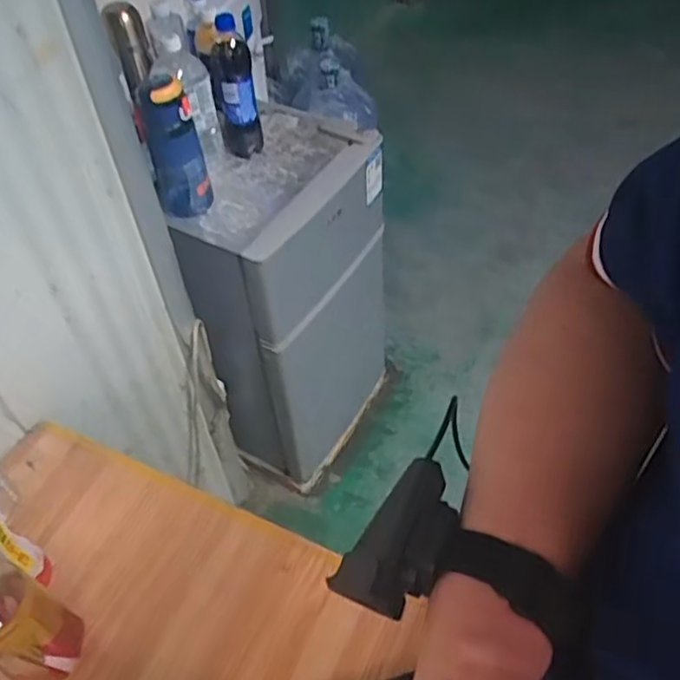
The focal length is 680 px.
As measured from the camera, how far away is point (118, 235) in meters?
0.84

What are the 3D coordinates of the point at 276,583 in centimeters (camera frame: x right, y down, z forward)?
(-6.5, 24.8, 69.3)

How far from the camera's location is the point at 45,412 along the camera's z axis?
2.771 ft

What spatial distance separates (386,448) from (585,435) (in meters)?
1.27

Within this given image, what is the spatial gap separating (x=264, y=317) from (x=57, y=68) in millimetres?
527

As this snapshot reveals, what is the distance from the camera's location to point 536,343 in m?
0.36

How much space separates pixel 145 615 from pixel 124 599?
2.7 cm

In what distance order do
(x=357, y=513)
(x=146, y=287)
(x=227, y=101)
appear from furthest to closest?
(x=357, y=513), (x=227, y=101), (x=146, y=287)

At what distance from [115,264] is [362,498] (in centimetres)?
86.0

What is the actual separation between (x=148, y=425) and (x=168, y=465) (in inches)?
4.02

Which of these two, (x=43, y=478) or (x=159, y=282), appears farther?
(x=159, y=282)

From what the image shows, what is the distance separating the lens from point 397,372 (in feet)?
5.55

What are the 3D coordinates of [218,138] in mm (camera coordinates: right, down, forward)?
(-204, -338, 1143)

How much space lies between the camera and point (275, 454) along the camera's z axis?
1.48 meters

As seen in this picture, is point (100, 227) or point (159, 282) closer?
point (100, 227)

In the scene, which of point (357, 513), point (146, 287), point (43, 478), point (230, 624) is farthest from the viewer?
point (357, 513)

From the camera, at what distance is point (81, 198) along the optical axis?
760 mm

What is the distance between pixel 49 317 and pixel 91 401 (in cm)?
15.4

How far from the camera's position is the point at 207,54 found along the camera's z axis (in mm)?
1098

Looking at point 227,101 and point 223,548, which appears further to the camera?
point 227,101

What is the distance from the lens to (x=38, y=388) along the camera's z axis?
0.82 m

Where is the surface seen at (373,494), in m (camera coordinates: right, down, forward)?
(0.074, 0.345, 1.517)

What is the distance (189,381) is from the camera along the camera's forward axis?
109.4 centimetres
